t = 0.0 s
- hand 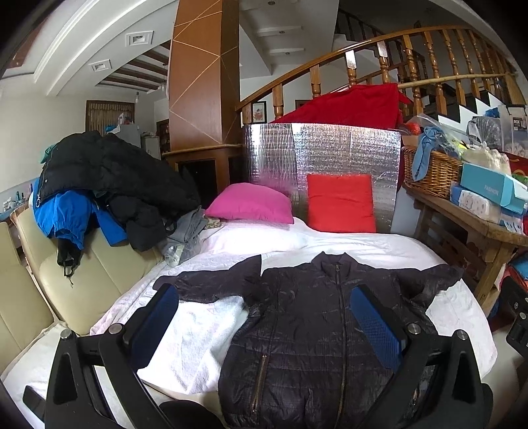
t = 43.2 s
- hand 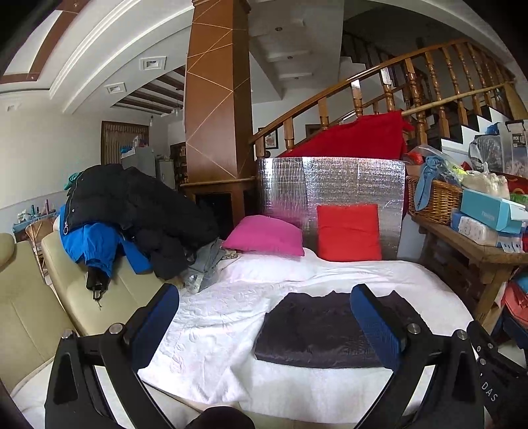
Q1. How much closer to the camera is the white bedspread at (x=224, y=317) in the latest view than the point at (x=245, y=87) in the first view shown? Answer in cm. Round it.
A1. 309

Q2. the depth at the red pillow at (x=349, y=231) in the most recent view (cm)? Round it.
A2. 110

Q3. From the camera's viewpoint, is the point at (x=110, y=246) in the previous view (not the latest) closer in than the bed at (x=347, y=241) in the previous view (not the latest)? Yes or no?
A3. yes

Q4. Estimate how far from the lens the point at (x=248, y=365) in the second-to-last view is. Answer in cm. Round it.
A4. 33

